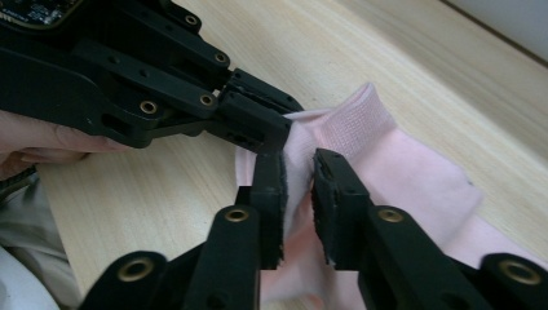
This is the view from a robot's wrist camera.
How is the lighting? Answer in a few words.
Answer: Fairly even indoor light
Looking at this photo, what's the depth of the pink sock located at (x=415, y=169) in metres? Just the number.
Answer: 0.104
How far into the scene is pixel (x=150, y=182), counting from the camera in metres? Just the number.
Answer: 0.155
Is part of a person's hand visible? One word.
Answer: Yes
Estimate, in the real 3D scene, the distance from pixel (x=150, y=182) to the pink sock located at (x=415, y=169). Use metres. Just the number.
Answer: 0.131
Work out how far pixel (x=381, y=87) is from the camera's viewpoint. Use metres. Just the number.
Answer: 0.154
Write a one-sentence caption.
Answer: Black grippers hold a pink piece of fabric over a light wood-grain table.
